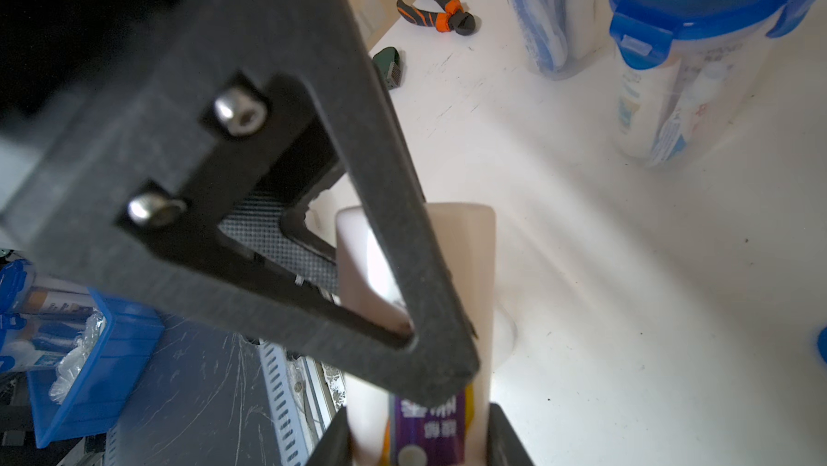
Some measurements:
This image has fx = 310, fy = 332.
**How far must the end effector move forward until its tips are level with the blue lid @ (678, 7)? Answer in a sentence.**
The forward distance from the fingertips along the tool axis to the blue lid @ (678, 7) is 11.6 cm.

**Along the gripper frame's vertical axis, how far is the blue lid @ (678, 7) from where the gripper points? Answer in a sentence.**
In the wrist camera image, the vertical offset of the blue lid @ (678, 7) from the gripper's pointing line is 11.7 cm up.

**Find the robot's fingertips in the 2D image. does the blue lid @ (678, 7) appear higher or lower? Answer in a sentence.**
The blue lid @ (678, 7) is higher in the 2D image.

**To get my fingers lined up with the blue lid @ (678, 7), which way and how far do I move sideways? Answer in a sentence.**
To be in line with the blue lid @ (678, 7), the fingertips should slide 12.3 cm to the right.

